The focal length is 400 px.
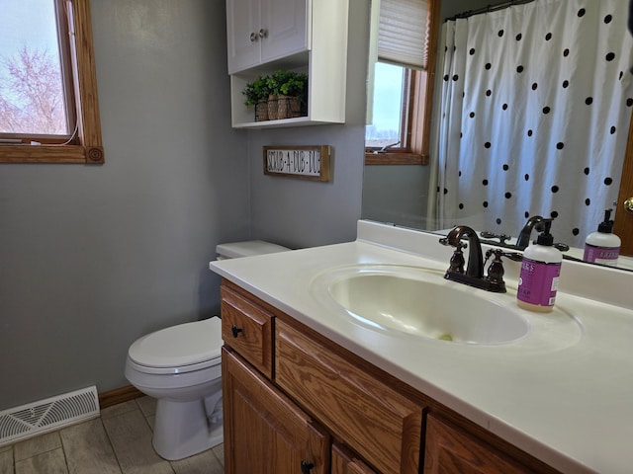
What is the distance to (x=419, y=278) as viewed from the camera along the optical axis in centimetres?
110

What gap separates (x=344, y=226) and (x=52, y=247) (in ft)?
4.10

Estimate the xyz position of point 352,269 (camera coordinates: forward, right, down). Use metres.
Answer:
(1.17, 0.10, 0.09)

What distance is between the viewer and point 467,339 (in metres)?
0.98

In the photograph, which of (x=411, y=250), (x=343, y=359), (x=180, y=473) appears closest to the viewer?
(x=343, y=359)

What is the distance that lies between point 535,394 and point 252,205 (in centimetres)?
185

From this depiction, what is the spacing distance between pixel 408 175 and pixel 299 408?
88 centimetres

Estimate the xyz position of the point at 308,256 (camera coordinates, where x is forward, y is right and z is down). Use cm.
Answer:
(128, -3, 6)

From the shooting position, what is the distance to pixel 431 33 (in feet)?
4.21

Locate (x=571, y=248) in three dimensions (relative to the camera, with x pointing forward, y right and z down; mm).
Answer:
(983, 620, 28)

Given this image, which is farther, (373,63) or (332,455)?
(373,63)

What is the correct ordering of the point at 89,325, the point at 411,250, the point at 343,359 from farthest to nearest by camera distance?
the point at 89,325, the point at 411,250, the point at 343,359

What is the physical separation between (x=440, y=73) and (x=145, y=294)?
163 centimetres

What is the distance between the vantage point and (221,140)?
208 centimetres

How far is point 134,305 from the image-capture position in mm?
1961

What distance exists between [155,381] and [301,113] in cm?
119

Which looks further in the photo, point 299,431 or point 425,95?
point 425,95

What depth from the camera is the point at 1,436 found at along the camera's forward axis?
1.69m

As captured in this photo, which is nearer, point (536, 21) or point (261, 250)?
point (536, 21)

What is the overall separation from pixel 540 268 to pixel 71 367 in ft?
6.41

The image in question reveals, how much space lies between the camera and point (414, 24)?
134 centimetres

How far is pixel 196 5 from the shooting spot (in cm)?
190

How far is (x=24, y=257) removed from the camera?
5.50 feet
